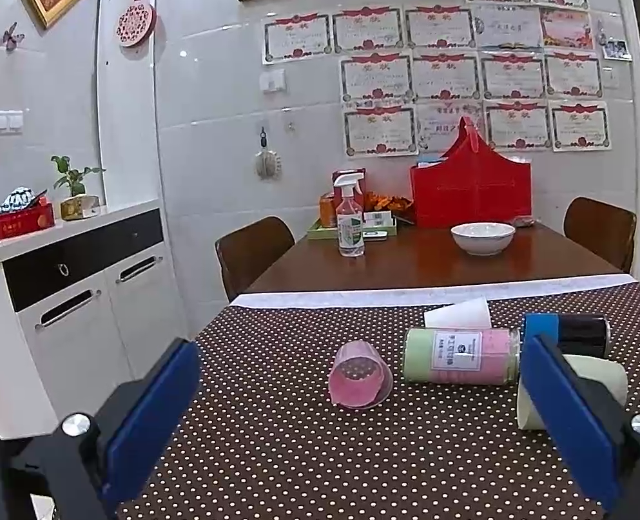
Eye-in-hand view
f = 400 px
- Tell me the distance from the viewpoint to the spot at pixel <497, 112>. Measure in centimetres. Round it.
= 133
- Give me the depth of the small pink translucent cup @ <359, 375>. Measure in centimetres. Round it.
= 42
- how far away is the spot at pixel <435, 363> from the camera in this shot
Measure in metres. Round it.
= 0.42
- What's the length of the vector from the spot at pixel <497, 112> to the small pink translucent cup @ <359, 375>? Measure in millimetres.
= 1299
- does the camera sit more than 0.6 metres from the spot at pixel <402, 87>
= yes
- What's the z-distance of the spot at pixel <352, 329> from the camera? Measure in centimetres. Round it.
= 63
